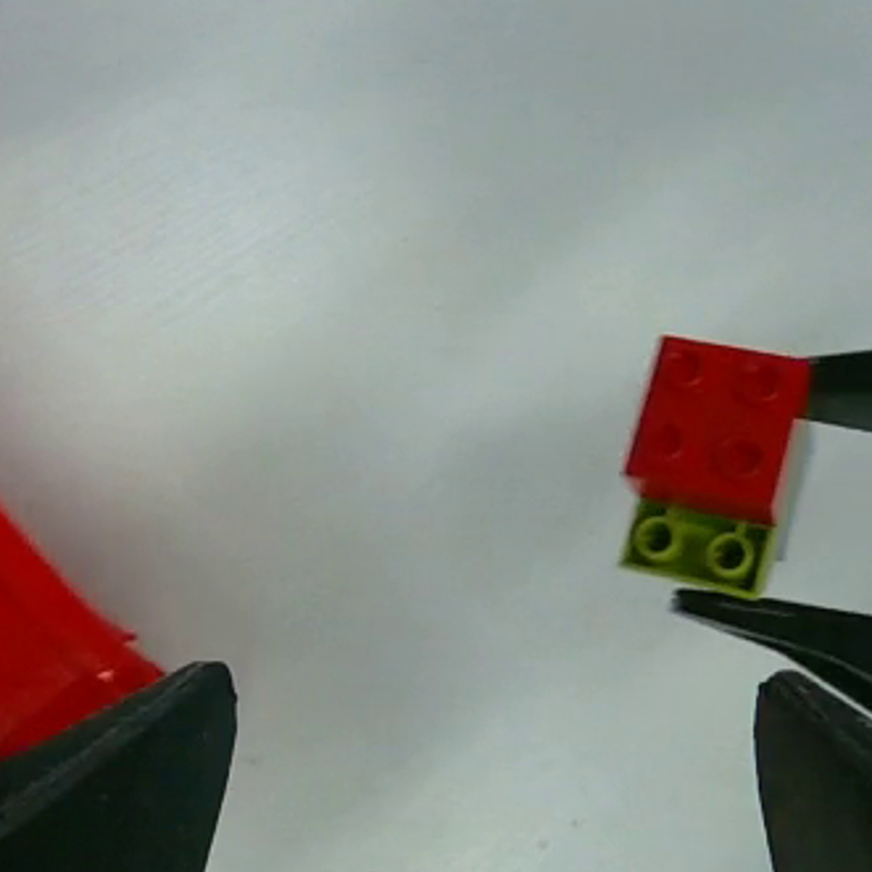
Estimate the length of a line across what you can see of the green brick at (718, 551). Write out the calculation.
True span ≈ 3.1 cm
Opposite edges: (630, 531), (769, 564)
Span in pixels = √((769 - 630)² + (564 - 531)²) = 143 px
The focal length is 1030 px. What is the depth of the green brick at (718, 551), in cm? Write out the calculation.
Depth = focal length × true span / span in pixels = 1030 × 3.1 / 143 = 22.3 cm
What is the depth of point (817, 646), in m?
0.215
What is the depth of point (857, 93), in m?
0.464
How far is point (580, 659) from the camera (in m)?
0.419
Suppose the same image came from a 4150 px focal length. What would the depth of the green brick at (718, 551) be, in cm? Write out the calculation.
Depth = focal length × true span / span in pixels = 4150 × 3.1 / 143 = 90.0 cm
